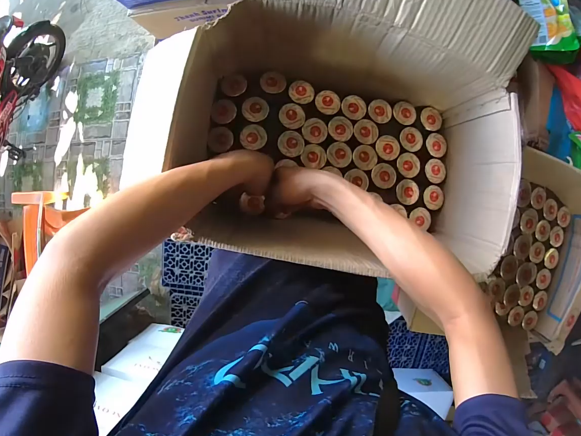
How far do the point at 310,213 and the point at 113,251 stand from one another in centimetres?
43.4

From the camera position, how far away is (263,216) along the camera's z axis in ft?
1.844

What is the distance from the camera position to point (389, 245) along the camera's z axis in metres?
0.339

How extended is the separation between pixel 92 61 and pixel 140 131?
62.84 inches

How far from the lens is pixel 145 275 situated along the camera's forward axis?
4.848 ft

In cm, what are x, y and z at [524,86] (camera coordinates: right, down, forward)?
(52.9, -30.3, 49.8)

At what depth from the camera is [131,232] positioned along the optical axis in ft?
0.766

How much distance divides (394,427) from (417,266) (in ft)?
0.561

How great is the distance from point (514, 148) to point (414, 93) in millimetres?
232

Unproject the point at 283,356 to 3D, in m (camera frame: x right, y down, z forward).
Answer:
(-0.004, 0.115, 0.242)

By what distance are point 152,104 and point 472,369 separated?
459 mm

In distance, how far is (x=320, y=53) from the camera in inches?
18.93

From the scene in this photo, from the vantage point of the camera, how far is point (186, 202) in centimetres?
29.0

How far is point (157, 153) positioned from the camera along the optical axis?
337 mm

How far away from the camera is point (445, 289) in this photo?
28.7 centimetres

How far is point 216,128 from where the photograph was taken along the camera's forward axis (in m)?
0.548

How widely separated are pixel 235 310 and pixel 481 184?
0.433 meters

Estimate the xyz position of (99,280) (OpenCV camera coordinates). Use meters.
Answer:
(-0.147, 0.046, 0.204)
